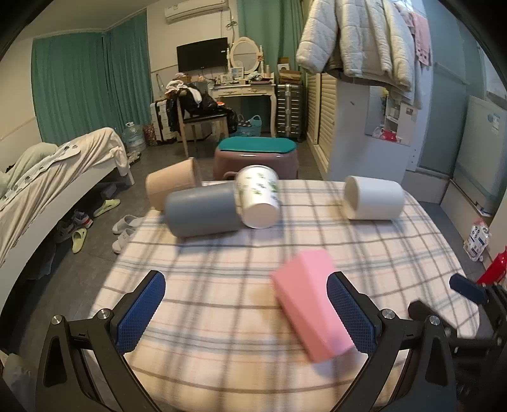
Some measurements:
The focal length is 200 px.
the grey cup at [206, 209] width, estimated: 67 millimeters.
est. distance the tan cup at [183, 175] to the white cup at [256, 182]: 119 millimeters.
